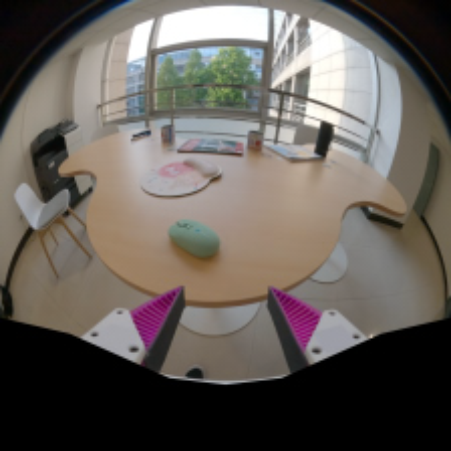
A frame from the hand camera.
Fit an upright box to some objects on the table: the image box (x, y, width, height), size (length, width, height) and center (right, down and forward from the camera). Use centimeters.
green computer mouse: [169, 219, 50, 39], [9.2, 4.8, 3.4], [-5.6, 2.5, 30.4] cm

